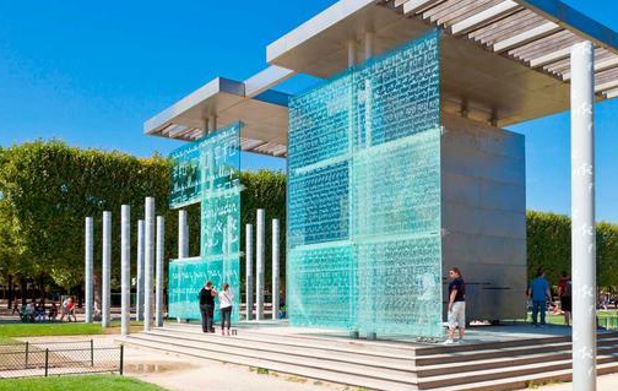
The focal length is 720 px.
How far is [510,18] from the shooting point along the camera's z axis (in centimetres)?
1432

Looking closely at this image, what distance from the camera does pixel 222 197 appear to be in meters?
20.8

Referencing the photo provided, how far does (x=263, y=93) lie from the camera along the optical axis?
834 inches

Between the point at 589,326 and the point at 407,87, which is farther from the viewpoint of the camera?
the point at 407,87

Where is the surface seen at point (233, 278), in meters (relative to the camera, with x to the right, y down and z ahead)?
(-2.05, 2.27, 19.73)

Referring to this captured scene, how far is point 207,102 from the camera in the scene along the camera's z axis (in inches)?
840

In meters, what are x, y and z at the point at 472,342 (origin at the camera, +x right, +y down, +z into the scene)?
(3.11, 2.80, 13.65)

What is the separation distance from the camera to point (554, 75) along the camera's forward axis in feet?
57.9

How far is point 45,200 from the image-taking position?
111ft

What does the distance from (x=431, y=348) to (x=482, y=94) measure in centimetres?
891

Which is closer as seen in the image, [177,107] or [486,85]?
[486,85]

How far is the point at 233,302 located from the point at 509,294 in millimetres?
7344

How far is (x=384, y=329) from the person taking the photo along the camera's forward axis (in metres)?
13.7

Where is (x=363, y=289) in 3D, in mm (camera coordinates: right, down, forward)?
(1087, 1878, 14332)

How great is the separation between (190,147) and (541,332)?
1232cm

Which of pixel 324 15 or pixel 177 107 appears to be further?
pixel 177 107

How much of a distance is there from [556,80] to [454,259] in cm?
516

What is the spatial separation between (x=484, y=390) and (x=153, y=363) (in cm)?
792

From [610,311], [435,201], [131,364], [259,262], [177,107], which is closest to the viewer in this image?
[435,201]

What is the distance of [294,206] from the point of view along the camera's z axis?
16.6 meters

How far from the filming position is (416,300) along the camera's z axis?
42.5 feet

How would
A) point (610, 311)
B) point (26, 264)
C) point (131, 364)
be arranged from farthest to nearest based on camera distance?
point (610, 311) > point (26, 264) > point (131, 364)

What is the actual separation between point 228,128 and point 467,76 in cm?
692
